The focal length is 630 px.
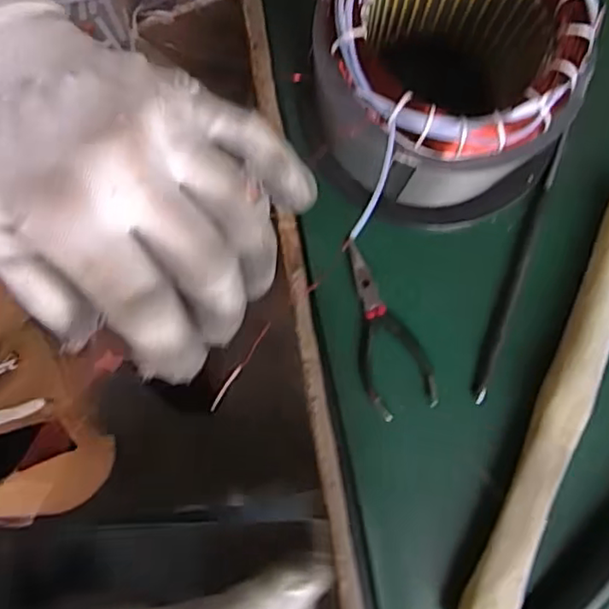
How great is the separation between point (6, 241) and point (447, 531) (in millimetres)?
377

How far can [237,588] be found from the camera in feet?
1.057

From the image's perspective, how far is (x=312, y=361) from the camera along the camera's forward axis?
482 millimetres

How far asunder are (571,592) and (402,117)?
34.2 cm

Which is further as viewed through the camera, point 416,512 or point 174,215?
point 416,512

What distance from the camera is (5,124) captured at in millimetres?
183

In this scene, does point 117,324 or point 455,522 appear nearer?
point 117,324

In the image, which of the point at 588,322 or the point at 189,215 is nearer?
the point at 189,215

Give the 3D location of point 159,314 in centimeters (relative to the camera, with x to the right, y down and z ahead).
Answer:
(-4.4, 0.2, 19.6)

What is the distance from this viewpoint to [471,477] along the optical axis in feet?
1.553

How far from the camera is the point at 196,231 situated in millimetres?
196

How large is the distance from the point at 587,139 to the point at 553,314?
139 millimetres

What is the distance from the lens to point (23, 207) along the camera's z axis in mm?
182

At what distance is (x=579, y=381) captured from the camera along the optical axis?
44.8cm

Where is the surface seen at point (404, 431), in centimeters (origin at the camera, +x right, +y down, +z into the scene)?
(7.1, 8.6, 46.9)

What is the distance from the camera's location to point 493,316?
0.487 metres

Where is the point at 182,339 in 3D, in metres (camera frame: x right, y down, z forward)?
(-0.038, 0.009, 0.203)

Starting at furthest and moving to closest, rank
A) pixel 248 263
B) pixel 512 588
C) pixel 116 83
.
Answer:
pixel 512 588, pixel 248 263, pixel 116 83

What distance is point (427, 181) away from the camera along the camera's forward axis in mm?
429

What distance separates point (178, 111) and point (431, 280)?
0.322 meters

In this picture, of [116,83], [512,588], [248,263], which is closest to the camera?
[116,83]

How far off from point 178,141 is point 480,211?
1.026 feet

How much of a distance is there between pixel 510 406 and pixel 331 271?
163mm
